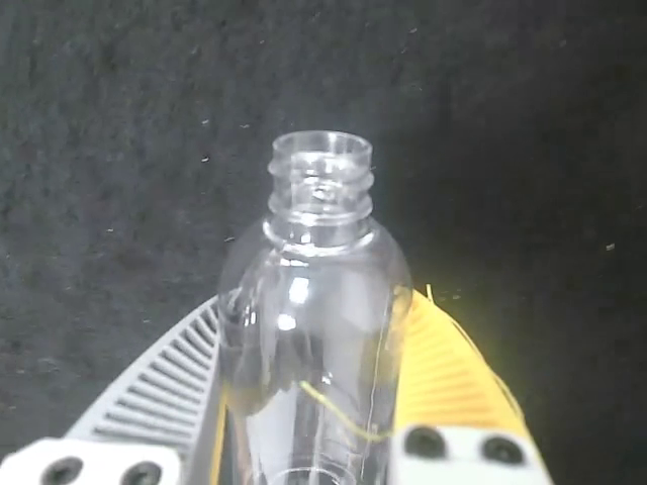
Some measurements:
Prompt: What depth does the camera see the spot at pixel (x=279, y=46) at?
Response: 0.158 meters

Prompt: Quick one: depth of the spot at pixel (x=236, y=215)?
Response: 0.174 meters

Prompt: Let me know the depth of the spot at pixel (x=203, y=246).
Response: 0.177 meters

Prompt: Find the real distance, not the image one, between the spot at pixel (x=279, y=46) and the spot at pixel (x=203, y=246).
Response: 0.078 meters

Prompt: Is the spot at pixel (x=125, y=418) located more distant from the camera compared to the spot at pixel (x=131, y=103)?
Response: no

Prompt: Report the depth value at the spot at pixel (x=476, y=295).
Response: 0.177 meters

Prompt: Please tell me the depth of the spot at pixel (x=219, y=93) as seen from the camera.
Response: 0.163 meters

